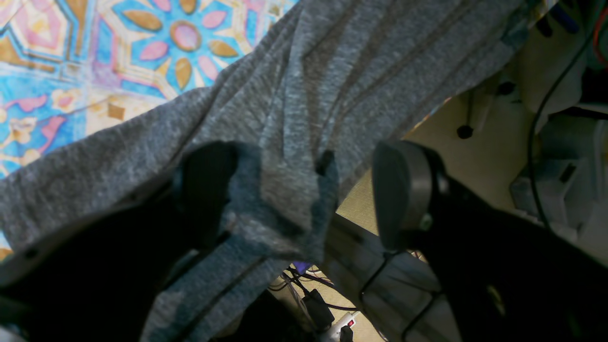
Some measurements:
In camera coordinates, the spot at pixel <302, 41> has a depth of 6.9 inches.
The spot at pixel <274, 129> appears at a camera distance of 6.6 inches.
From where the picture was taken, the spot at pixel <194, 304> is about 6.5 inches away.
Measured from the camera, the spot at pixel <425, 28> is 8.7 inches away.
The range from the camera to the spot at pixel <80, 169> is 5.7 inches.
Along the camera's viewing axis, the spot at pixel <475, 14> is 9.6 inches out.
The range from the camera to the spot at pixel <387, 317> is 8.3 inches.
